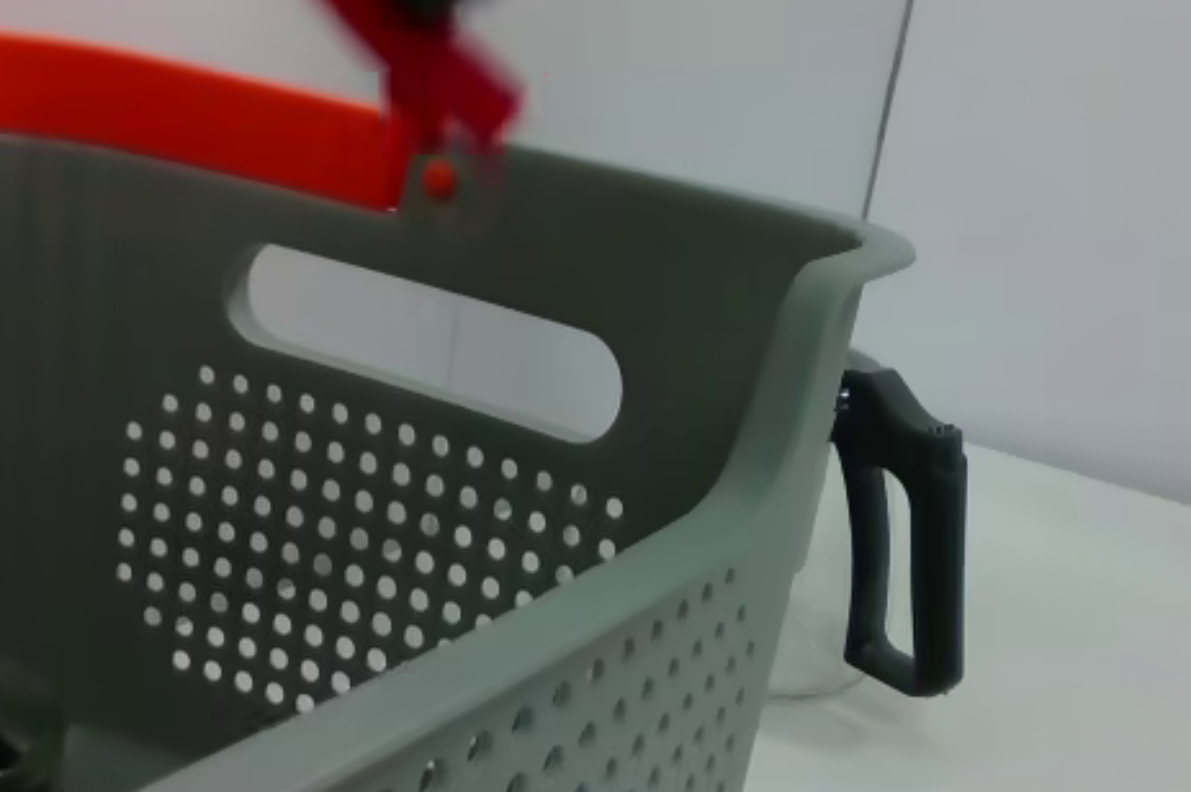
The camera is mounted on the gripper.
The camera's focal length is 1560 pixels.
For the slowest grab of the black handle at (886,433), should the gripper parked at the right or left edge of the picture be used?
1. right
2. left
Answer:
2
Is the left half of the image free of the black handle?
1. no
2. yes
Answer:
2
